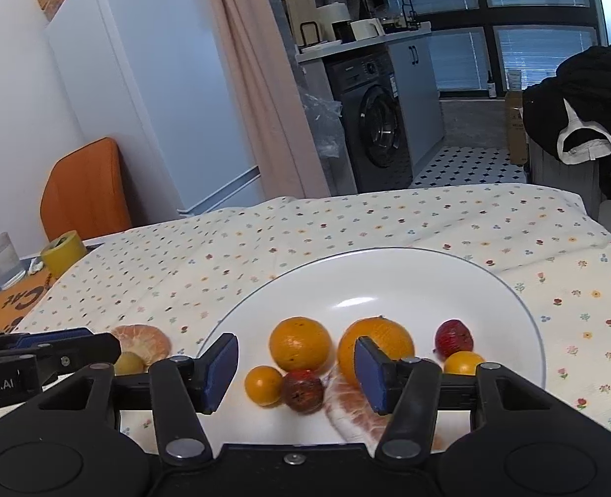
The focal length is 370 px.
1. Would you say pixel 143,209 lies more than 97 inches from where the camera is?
no
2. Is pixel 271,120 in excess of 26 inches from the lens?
yes
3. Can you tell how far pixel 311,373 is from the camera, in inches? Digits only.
8.3
